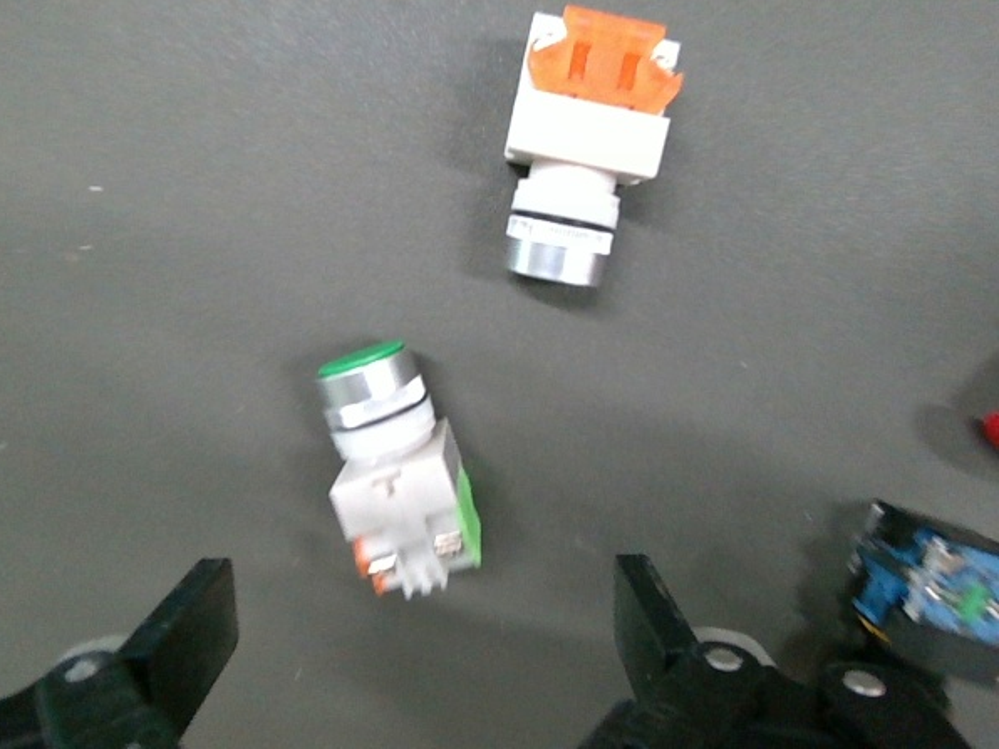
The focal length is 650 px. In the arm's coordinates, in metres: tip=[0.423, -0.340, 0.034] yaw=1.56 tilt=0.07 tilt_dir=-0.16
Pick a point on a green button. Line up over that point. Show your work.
Green button: at (383, 351)
Where the gripper would land: (428, 590)
Error right in the image ≈ -0.011 m
Error up in the image ≈ 0.062 m
Image right, in the arm's axes = (cos(yaw), sin(yaw)) = (cos(1.56), sin(1.56)) = (0.011, 1.000)
Image up, in the arm's axes = (-sin(yaw), cos(yaw)) = (-1.000, 0.011)
Move = error right × image right + error up × image up = -0.011 × (0.011, 1.000) + 0.062 × (-1.000, 0.011) = (-0.062, -0.010) m
New position = tip + move = (0.423, -0.340) + (-0.062, -0.010) = (0.361, -0.350) m
Distance to move = √((-0.062)² + (-0.010)²) = 0.063 m
Lined up already (within 0.02 m)? 0.063 ≥ 0.02, so no
